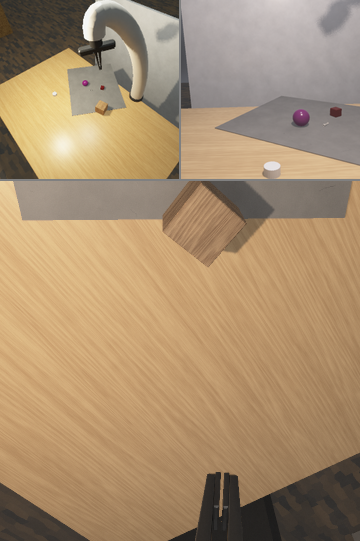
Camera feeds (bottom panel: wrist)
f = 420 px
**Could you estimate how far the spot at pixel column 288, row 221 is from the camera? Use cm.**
45.3 cm.

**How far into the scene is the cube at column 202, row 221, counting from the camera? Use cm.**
39.3 cm.

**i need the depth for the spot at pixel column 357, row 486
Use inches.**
78.5 in.

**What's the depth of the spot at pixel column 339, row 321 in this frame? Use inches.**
20.8 in.

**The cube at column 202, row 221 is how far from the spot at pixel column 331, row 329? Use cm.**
24.4 cm.

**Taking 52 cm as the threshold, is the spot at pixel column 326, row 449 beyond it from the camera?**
Yes.

